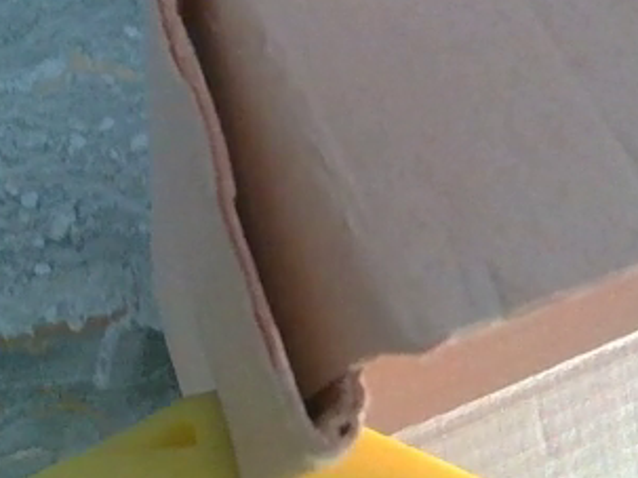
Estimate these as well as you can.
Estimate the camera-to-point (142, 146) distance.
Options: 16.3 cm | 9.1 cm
16.3 cm
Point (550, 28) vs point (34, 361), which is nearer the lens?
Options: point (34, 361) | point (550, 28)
point (550, 28)
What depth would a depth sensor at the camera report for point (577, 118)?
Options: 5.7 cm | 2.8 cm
5.7 cm
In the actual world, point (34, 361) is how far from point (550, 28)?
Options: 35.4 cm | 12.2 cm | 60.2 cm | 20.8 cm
12.2 cm
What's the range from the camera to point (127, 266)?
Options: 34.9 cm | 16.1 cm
16.1 cm
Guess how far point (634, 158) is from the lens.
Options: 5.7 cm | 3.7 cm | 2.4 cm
5.7 cm
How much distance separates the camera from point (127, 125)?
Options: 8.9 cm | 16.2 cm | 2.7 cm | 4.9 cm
16.2 cm
